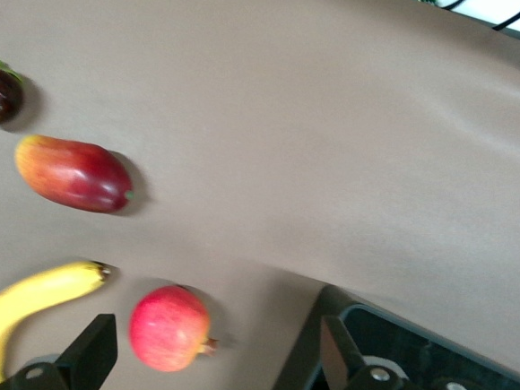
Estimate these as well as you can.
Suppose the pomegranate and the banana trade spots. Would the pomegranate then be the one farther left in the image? Yes
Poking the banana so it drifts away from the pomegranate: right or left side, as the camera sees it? Right
